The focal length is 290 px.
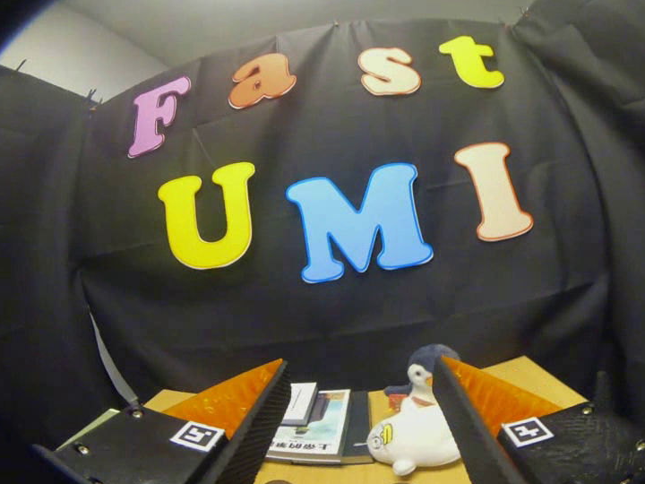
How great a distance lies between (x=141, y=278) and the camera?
0.85 metres

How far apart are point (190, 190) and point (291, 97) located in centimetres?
44.1

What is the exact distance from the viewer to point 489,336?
66.9 cm

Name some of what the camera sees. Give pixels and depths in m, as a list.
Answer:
- book (319,426): 0.454 m
- plush penguin (417,428): 0.343 m

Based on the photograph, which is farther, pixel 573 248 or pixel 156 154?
pixel 156 154

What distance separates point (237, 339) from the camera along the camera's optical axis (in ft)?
2.58

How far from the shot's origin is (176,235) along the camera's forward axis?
828 millimetres

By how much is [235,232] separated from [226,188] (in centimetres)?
14.9

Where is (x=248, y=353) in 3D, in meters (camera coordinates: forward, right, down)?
(0.780, -0.224, 0.366)

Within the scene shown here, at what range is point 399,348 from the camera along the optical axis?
712 mm

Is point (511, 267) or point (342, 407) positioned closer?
point (342, 407)

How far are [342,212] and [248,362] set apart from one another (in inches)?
22.07

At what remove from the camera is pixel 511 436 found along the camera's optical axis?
0.05m

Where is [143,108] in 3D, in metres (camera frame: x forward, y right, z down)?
(0.889, -0.731, -0.595)

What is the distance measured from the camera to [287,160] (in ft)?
2.56

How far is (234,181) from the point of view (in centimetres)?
80.3

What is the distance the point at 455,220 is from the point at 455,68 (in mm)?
583

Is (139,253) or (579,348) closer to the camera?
(579,348)
